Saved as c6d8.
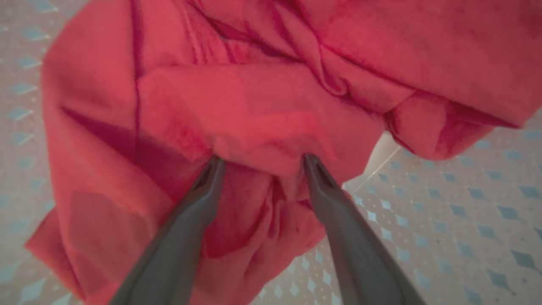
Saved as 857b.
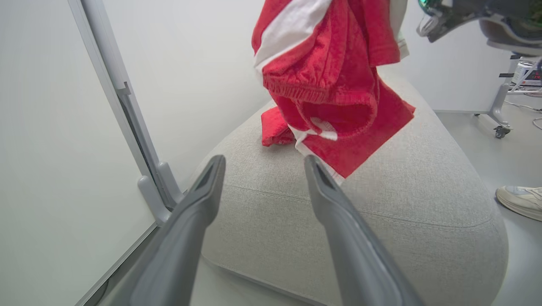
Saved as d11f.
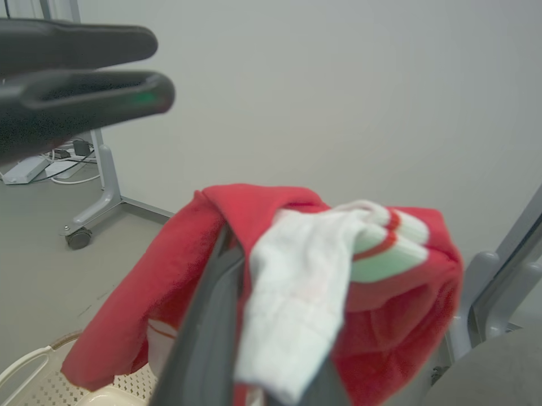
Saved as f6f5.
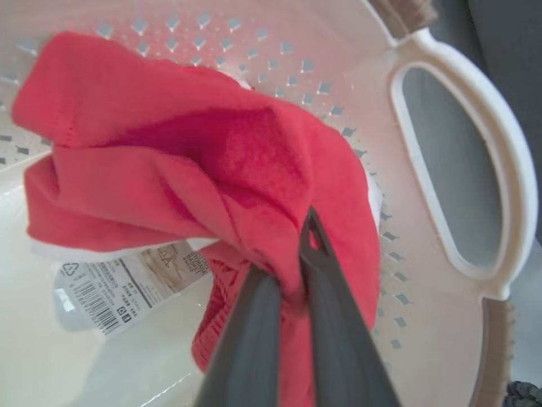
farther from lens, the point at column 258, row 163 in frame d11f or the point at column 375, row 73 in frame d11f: The point at column 258, row 163 in frame d11f
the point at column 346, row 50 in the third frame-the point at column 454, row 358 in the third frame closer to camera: The point at column 346, row 50 in the third frame
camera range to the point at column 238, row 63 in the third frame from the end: 1.05 m
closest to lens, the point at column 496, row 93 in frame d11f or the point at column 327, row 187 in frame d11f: The point at column 496, row 93 in frame d11f
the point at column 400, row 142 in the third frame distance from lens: 0.51 m
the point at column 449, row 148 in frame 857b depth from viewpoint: 0.36 m
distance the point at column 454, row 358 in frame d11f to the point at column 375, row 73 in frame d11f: 0.55 m
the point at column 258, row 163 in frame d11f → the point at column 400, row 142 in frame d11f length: 0.29 m
